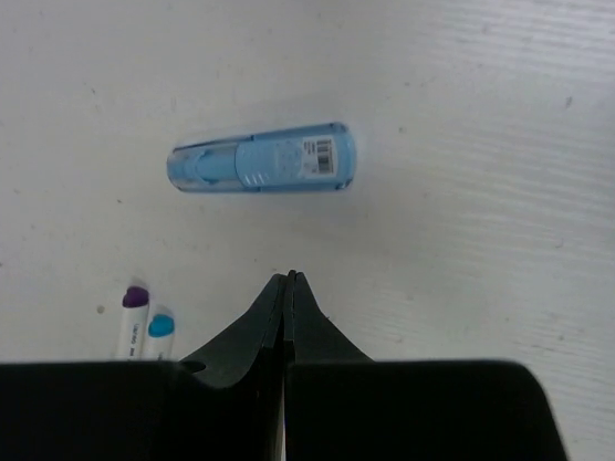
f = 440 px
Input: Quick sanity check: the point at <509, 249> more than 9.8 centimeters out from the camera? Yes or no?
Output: yes
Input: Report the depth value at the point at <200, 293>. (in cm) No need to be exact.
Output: around 22 centimeters
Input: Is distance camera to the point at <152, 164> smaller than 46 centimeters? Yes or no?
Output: yes
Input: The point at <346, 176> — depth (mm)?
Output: around 174 millimeters
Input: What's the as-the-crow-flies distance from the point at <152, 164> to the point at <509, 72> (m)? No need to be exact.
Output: around 0.16 meters
